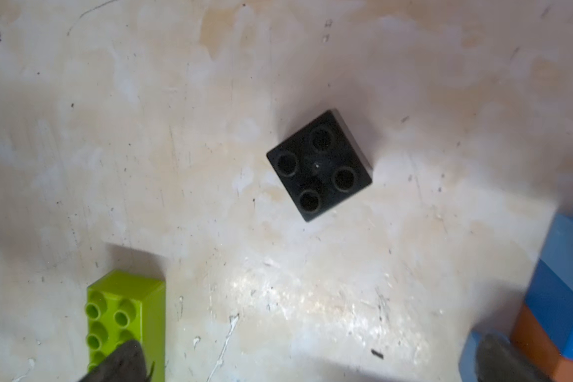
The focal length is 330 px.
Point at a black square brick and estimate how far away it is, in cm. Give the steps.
Location: (320, 166)
Endpoints: (285, 189), (356, 142)
Size in pixels = √((356 - 285)² + (189 - 142)²) = 85 px
Actual size ≈ 3.3 cm
Depth = focal length · actual size / size in pixels = 330 · 3.3 / 85 = 12.8 cm
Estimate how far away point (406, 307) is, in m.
0.154
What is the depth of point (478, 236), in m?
0.142
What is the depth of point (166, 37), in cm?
15.5
